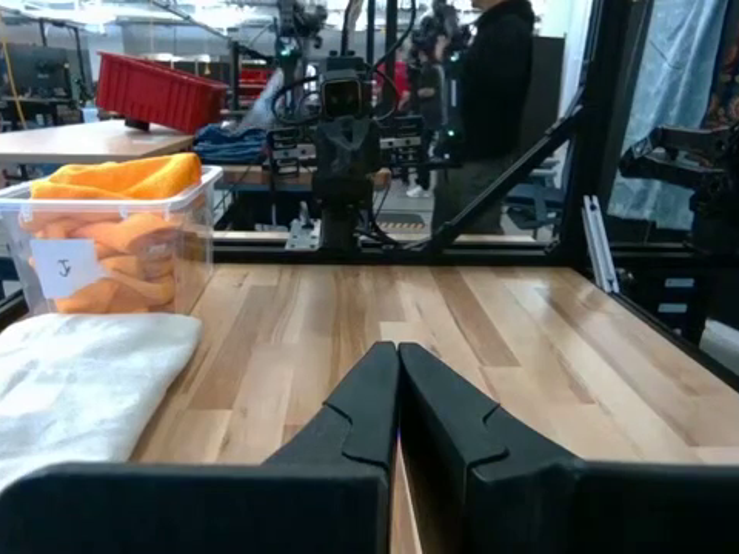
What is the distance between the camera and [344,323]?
572mm

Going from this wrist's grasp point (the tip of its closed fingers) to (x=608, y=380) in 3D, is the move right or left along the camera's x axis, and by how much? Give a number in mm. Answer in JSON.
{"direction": "right", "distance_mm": 218}

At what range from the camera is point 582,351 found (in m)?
0.525

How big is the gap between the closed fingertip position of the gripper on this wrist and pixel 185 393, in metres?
0.369

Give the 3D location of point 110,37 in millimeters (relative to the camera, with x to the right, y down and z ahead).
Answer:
(-2398, -2211, 4515)

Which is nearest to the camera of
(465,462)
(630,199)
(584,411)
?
(465,462)

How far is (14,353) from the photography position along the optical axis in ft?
1.319

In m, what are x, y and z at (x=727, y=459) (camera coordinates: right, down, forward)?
(0.265, 0.135, 0.372)

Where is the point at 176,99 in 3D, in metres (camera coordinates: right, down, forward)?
(-0.786, -0.722, 1.999)

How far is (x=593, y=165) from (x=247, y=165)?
138.1cm

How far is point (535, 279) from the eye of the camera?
2.412 ft

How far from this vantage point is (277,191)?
190.4 centimetres

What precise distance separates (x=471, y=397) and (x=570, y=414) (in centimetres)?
38.8

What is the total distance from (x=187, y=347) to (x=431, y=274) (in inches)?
15.23

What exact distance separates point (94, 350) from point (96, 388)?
2.40 inches

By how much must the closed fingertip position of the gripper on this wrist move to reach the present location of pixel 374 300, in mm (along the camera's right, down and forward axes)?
(-1, 11, 531)

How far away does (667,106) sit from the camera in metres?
2.883

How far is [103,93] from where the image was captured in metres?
2.007

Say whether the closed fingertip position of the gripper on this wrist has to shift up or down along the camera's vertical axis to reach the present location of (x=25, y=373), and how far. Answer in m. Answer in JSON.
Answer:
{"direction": "down", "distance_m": 0.053}

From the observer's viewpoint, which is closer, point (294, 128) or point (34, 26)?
point (294, 128)

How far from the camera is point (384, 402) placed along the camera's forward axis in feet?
0.246

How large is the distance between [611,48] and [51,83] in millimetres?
5202

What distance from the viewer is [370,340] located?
53.2 cm

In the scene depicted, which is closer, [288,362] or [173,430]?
[173,430]

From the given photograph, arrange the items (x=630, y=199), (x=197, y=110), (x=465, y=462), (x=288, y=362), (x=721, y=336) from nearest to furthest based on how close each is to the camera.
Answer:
(x=465, y=462), (x=288, y=362), (x=197, y=110), (x=721, y=336), (x=630, y=199)

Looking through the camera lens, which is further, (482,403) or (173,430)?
(173,430)

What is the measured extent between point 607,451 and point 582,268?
0.453 meters
